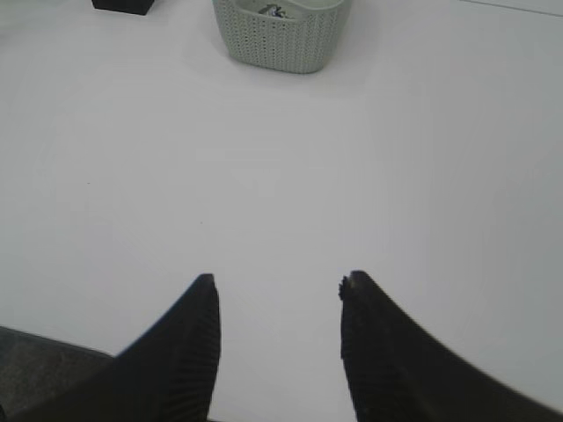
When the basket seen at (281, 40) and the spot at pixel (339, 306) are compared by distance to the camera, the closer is the spot at pixel (339, 306).
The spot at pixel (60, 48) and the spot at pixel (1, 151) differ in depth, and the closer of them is the spot at pixel (1, 151).
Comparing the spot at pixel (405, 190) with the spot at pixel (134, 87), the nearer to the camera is the spot at pixel (405, 190).
